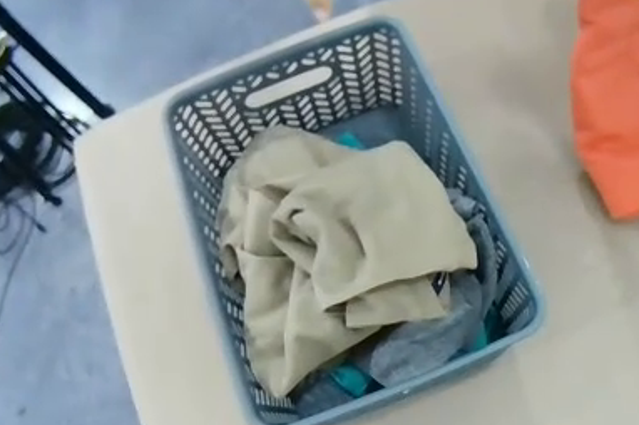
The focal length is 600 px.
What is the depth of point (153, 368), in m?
0.55
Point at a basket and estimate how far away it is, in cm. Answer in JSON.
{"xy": [360, 72], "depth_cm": 55.1}
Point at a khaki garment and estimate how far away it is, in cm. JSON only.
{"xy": [338, 235], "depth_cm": 40.2}
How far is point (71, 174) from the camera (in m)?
1.60
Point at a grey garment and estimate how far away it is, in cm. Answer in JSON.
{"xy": [414, 348], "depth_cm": 45.9}
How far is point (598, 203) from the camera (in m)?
0.57
